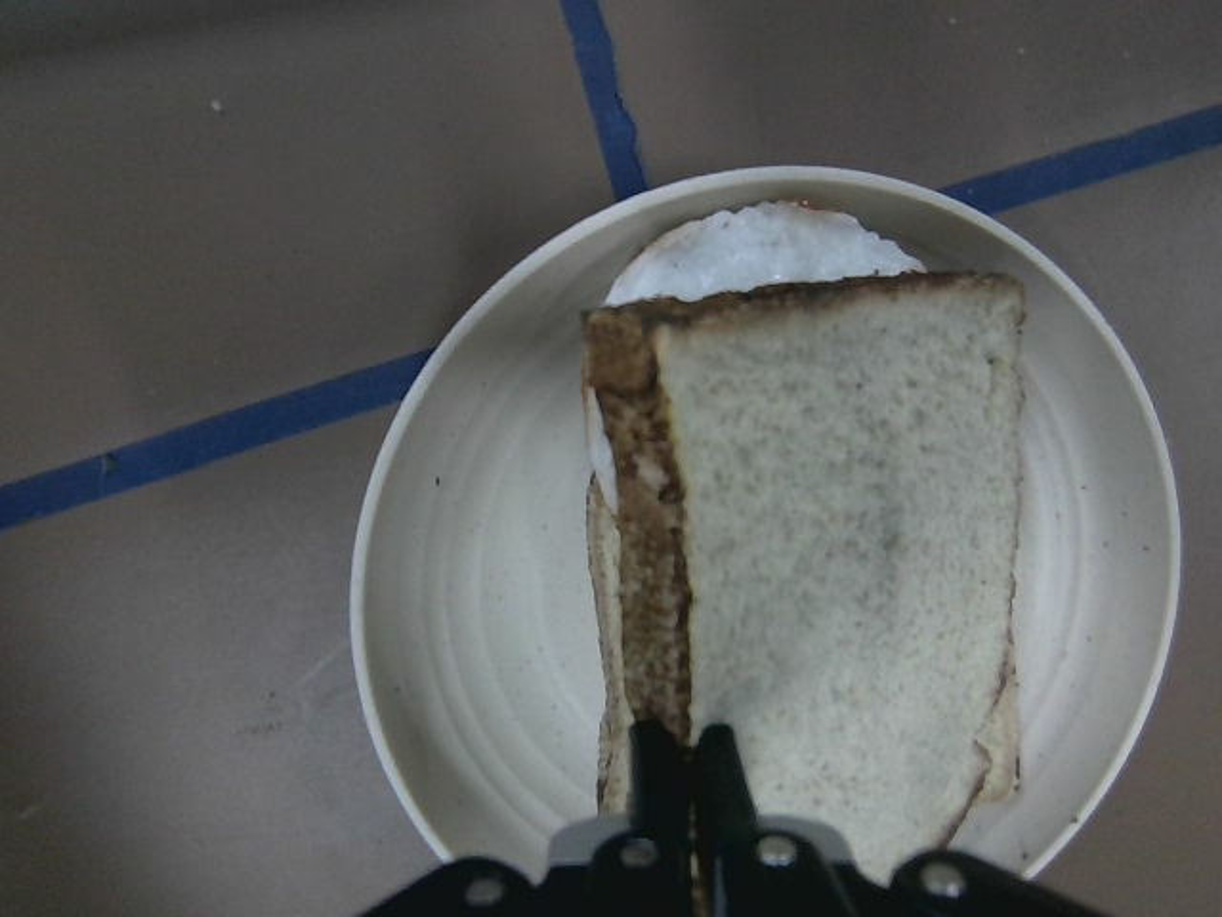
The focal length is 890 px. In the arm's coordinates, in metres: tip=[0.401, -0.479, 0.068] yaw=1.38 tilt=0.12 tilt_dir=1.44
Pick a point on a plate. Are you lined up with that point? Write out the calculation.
Plate: at (472, 600)
Where the gripper would land: (628, 650)
Offset right in the image ≈ -0.040 m
Offset up in the image ≈ 0.018 m
Image right, in the arm's axes = (cos(yaw), sin(yaw)) = (cos(1.38), sin(1.38)) = (0.190, 0.982)
Image up, in the arm's axes = (-sin(yaw), cos(yaw)) = (-0.982, 0.190)
Move = offset right × image right + offset up × image up = -0.040 × (0.190, 0.982) + 0.018 × (-0.982, 0.190) = (-0.025, -0.036) m
Goal = tip + move = (0.401, -0.479) + (-0.025, -0.036) = (0.376, -0.515) m
Distance to move = √((-0.025)² + (-0.036)²) = 0.044 m
Lined up (within 0.02 m)? 0.044 ≥ 0.02, so no
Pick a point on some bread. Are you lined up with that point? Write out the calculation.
Bread: at (804, 553)
Where the gripper would land: (628, 650)
Offset right in the image ≈ 0.023 m
Offset up in the image ≈ 0.040 m
Image right, in the arm's axes = (cos(yaw), sin(yaw)) = (cos(1.38), sin(1.38)) = (0.190, 0.982)
Image up, in the arm's axes = (-sin(yaw), cos(yaw)) = (-0.982, 0.190)
Move = offset right × image right + offset up × image up = 0.023 × (0.190, 0.982) + 0.040 × (-0.982, 0.190) = (-0.035, 0.030) m
Goal = tip + move = (0.401, -0.479) + (-0.035, 0.030) = (0.366, -0.449) m
Distance to move = √((-0.035)² + 0.030²) = 0.046 m
Lined up (within 0.02 m)? 0.046 ≥ 0.02, so no
